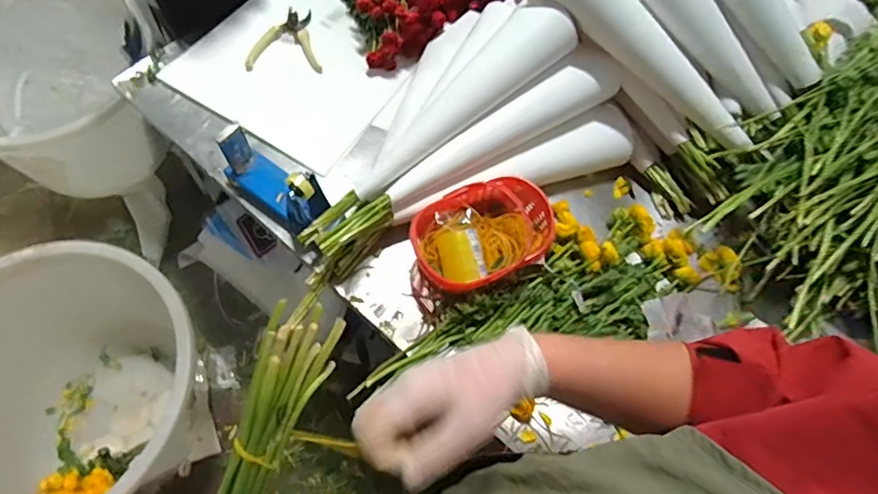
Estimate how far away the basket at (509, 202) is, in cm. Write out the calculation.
Opposite edges: (416, 261), (553, 211)
Physical size parallel to the image plane ≈ 21.2 cm
Size in pixels = √((553 - 416)² + (261 - 211)²) = 146 px
Focal length ≈ 530 px
Depth = focal length · physical size / size in pixels = 530 · 21.2 / 146 = 77.0 cm
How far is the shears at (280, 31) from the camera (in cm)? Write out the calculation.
Opposite edges: (244, 66), (322, 67)
Physical size parallel to the image plane ≈ 14.5 cm
Size in pixels = √((322 - 244)² + (67 - 66)²) = 78 px
Depth = focal length · physical size / size in pixels = 530 · 14.5 / 78 = 98.5 cm
